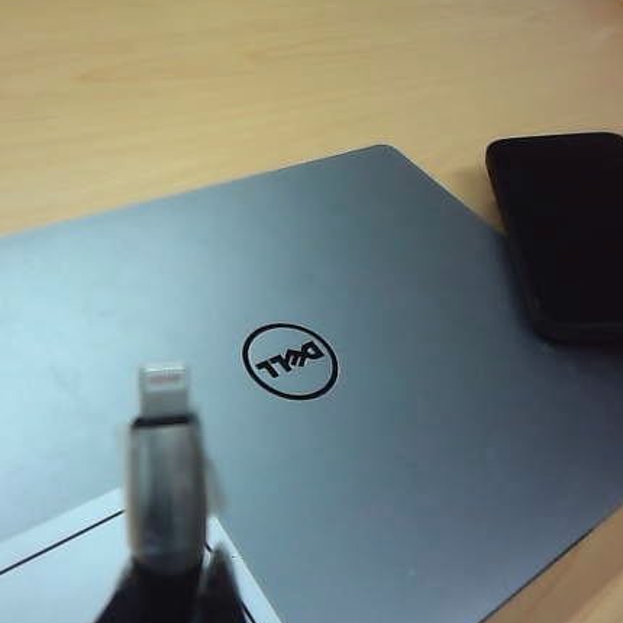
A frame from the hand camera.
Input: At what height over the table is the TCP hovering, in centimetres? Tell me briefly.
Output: The drop is 12.8cm.
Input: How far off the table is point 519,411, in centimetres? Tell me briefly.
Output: Its height is 2.0cm.
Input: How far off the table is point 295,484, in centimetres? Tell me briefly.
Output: Its height is 2.0cm.
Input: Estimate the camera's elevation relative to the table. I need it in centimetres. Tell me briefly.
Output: It's 22.3cm up.
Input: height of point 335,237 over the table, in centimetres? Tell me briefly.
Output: Its height is 2.2cm.
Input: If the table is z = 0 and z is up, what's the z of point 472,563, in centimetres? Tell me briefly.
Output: Its height is 2.0cm.
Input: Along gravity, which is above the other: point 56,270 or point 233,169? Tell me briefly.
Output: Point 56,270 is higher.
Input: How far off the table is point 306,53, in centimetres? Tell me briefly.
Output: Its height is 0.0cm.
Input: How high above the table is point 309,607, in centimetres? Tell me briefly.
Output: Its height is 2.0cm.
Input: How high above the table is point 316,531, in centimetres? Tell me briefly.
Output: It's 2.1cm up.
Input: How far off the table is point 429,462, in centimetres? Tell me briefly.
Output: Its height is 2.0cm.
